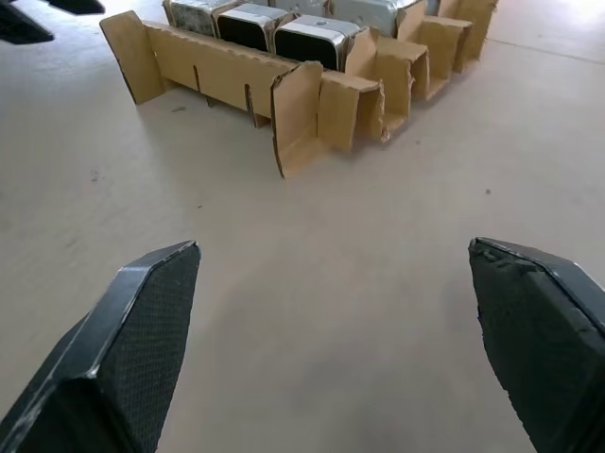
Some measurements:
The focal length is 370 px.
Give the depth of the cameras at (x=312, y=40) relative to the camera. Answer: 17.9 cm
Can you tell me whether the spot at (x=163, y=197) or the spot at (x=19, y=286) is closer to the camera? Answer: the spot at (x=19, y=286)
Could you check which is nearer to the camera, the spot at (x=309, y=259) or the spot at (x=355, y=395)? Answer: the spot at (x=355, y=395)
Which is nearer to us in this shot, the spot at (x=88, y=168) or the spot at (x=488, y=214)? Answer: the spot at (x=488, y=214)
